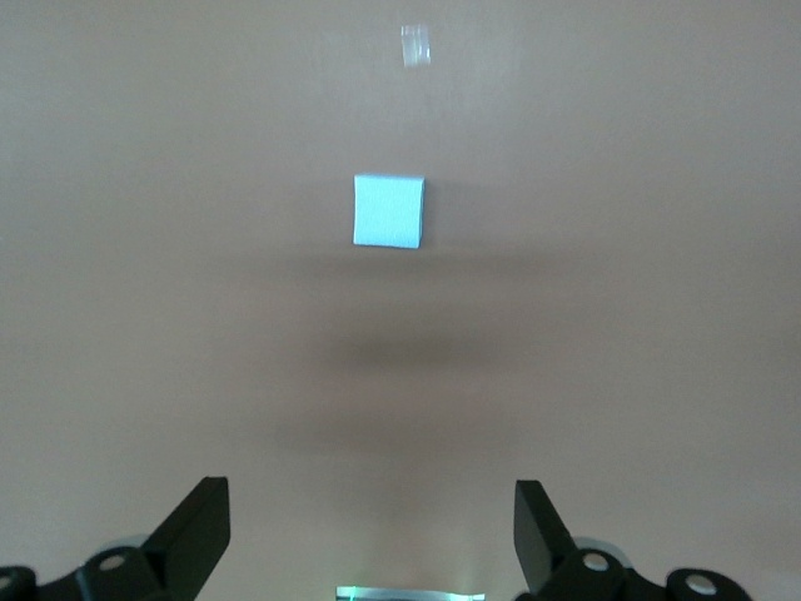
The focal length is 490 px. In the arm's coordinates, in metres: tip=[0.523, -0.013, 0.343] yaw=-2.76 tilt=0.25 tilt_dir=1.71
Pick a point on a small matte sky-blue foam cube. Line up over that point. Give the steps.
Small matte sky-blue foam cube: at (388, 219)
Going straight down, the gripper lands at: (414, 254)
Error right in the picture ≈ -0.021 m
Error up in the picture ≈ 0.041 m
Picture right, in the arm's axes = (cos(yaw), sin(yaw)) = (cos(-2.76), sin(-2.76)) = (-0.928, -0.372)
Picture up, in the arm's axes = (-sin(yaw), cos(yaw)) = (0.372, -0.928)
Move = error right × picture right + error up × picture up = -0.021 × (-0.928, -0.372) + 0.041 × (0.372, -0.928) = (0.035, -0.030) m
Goal = tip + move = (0.523, -0.013) + (0.035, -0.030) = (0.558, -0.043) m
Length of the move = √(0.035² + (-0.030)²) = 0.046 m
Lined up already (within 0.02 m)? 0.046 ≥ 0.02, so no
